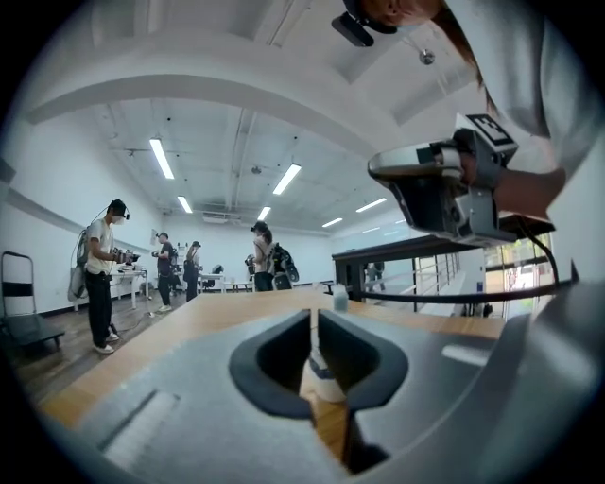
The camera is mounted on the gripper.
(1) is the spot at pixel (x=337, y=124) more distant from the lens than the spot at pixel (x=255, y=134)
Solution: no
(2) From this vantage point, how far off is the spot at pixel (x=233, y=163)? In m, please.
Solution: 2.76m
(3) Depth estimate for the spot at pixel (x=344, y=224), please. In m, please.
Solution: 5.51m
